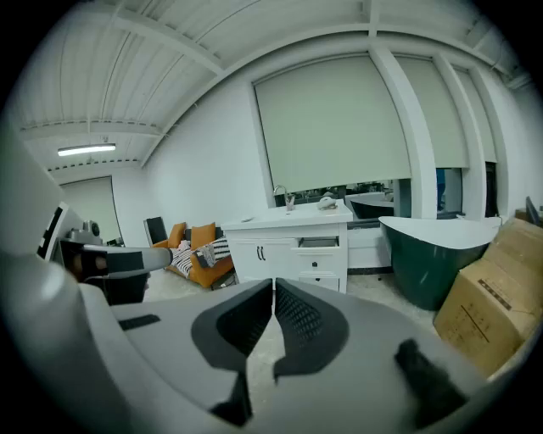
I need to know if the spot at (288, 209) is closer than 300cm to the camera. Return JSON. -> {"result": true}
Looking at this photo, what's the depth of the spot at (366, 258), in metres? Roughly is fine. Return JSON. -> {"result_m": 1.13}
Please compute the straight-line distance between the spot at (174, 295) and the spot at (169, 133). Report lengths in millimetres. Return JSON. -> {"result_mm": 3201}
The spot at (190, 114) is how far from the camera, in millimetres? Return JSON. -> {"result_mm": 1743}
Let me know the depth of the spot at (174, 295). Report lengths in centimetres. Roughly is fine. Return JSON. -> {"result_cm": 133}
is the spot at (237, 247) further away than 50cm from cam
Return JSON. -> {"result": true}
